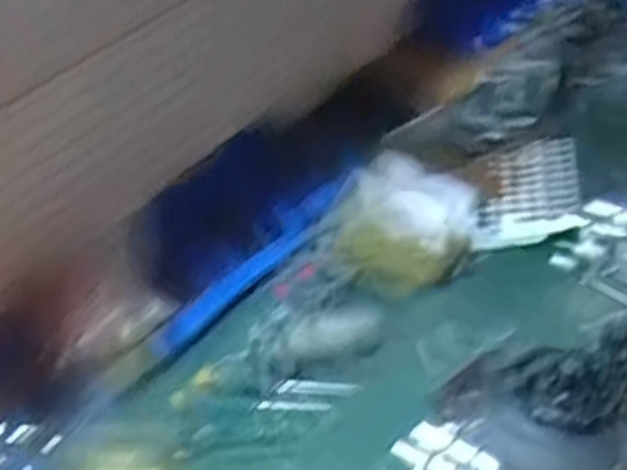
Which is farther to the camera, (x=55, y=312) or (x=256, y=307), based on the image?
(x=256, y=307)

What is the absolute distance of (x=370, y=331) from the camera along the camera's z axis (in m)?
1.032

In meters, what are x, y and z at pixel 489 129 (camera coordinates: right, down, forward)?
(0.280, -0.168, 1.343)

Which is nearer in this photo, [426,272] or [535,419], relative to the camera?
[535,419]

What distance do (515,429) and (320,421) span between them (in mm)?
438

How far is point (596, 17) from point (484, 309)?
2.709 ft

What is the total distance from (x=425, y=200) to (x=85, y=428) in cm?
50.2

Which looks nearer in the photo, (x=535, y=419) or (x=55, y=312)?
(x=535, y=419)

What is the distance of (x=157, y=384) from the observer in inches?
39.84

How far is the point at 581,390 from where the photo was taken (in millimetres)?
569

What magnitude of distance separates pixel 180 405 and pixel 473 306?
1.282 ft

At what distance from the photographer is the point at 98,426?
906mm

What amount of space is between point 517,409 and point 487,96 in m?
0.852

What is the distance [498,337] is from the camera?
1.035 m

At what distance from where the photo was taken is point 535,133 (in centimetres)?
131.7

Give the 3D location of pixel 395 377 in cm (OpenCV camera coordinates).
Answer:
(9.8, 16.9, 100.3)

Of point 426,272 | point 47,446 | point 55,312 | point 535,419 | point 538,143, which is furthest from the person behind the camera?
point 538,143

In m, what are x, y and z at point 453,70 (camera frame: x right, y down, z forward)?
(0.218, -0.257, 1.311)

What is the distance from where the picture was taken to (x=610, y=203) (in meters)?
0.856

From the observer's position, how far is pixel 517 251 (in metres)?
1.127

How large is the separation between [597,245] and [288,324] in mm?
343

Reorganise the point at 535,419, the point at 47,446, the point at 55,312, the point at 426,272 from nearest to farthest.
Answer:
the point at 535,419
the point at 47,446
the point at 55,312
the point at 426,272

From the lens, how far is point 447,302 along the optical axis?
1099 mm
